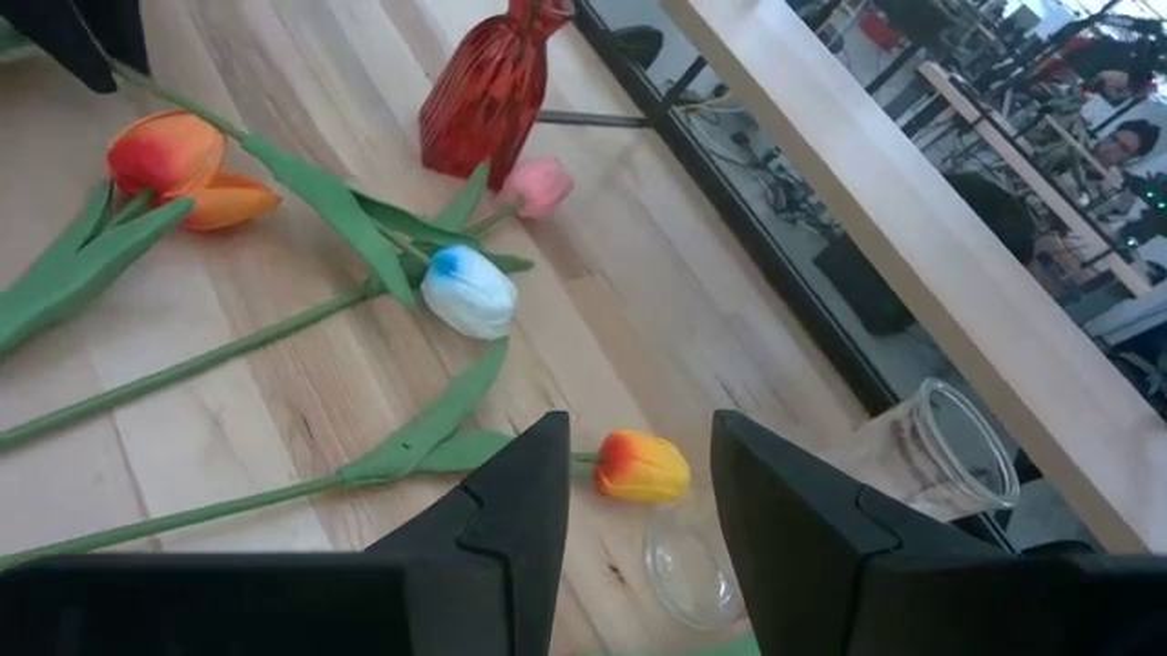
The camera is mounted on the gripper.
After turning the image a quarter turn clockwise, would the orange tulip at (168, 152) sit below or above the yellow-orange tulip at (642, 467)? above
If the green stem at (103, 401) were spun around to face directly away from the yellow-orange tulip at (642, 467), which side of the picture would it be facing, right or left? left
